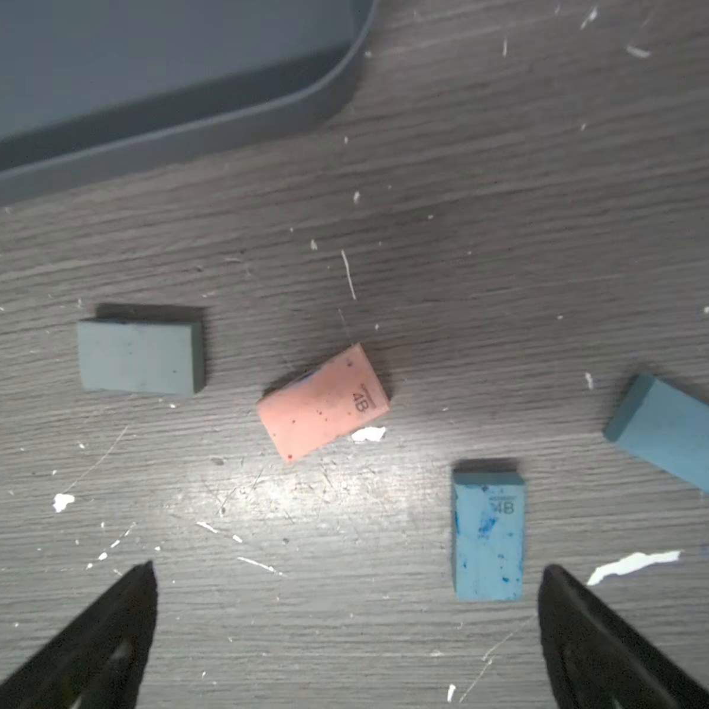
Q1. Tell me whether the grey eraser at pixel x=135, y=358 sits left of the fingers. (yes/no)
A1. Yes.

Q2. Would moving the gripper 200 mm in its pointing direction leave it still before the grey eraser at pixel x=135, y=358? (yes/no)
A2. No.

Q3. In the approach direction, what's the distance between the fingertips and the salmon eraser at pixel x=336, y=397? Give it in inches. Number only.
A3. 2.3

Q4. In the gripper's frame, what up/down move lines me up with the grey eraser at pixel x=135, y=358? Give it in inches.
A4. up 0.8

